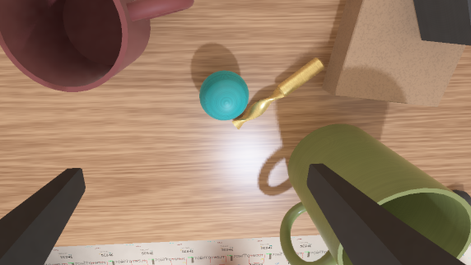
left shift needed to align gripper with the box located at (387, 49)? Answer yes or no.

No

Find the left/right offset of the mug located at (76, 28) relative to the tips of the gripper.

Left: 4 inches

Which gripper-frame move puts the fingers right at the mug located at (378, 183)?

Right: 4 inches, down: 1 inch, forward: 1 inch

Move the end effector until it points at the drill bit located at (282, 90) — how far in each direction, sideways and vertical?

Right: 3 inches, up: 0 inches

